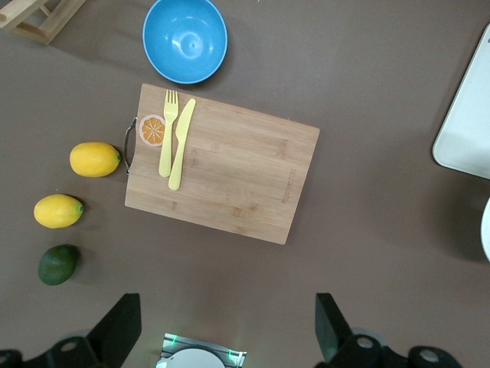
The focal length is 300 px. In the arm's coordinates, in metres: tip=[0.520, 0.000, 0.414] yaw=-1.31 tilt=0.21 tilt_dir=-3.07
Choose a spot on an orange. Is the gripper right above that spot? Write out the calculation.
Orange: pixel (151, 126)
Going straight down, the gripper lands at: (250, 156)
Error right in the image ≈ -0.179 m
Error up in the image ≈ 0.059 m
Image right, in the arm's axes = (cos(yaw), sin(yaw)) = (cos(-1.31), sin(-1.31)) = (0.258, -0.966)
Image up, in the arm's axes = (-sin(yaw), cos(yaw)) = (0.966, 0.258)
Move = error right × image right + error up × image up = -0.179 × (0.258, -0.966) + 0.059 × (0.966, 0.258) = (0.011, 0.188) m
Target = tip + move = (0.520, 0.000) + (0.011, 0.188) = (0.531, 0.188) m
Length of the move = √(0.011² + 0.188²) = 0.188 m
Lined up (within 0.02 m)? 0.188 ≥ 0.02, so no
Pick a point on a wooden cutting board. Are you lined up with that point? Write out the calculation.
Wooden cutting board: pixel (247, 159)
Going straight down, the gripper lands at: (250, 156)
Error right in the image ≈ -0.006 m
Error up in the image ≈ -0.006 m
Image right, in the arm's axes = (cos(yaw), sin(yaw)) = (cos(-1.31), sin(-1.31)) = (0.258, -0.966)
Image up, in the arm's axes = (-sin(yaw), cos(yaw)) = (0.966, 0.258)
Move = error right × image right + error up × image up = -0.006 × (0.258, -0.966) + (-0.006) × (0.966, 0.258) = (-0.007, 0.004) m
Target = tip + move = (0.520, 0.000) + (-0.007, 0.004) = (0.513, 0.004) m
Length of the move = √((-0.007)² + 0.004²) = 0.008 m
Lined up (within 0.02 m)? 0.008 < 0.02, so yes
